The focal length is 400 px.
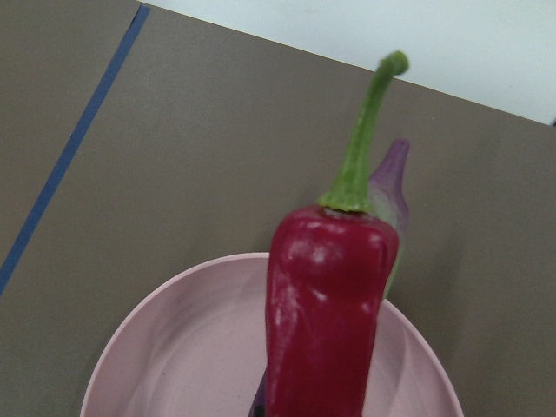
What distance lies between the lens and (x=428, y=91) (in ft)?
0.818

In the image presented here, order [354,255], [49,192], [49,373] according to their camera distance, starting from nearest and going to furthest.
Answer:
[354,255] < [49,373] < [49,192]

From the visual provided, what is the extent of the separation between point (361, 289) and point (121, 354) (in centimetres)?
15.8

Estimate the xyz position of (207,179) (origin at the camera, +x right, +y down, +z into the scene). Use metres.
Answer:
(-0.047, -0.020, 0.265)

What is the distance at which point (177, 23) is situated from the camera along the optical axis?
11.51 inches

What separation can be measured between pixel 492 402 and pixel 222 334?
15.0cm

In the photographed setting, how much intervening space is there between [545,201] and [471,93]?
0.142 m

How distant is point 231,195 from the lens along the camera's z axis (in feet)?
0.852

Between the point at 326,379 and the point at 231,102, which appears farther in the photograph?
the point at 231,102

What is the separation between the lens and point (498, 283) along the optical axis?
0.222 meters

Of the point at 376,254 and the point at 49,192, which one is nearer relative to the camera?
the point at 376,254

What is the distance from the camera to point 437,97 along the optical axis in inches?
9.75

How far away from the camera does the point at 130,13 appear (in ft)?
0.990

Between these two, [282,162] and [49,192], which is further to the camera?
[49,192]

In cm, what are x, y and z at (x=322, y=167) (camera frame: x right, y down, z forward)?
(2.8, -2.7, 25.3)

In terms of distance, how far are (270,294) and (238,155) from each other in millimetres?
141

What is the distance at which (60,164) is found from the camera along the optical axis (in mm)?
286

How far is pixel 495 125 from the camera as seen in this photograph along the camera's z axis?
23.9 cm

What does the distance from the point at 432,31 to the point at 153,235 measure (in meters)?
0.289

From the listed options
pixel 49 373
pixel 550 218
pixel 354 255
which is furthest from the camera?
pixel 49 373

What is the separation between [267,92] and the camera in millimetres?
269

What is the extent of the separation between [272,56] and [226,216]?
0.114m

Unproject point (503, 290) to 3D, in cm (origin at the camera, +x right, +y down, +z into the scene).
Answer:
(12.4, 4.4, 22.1)
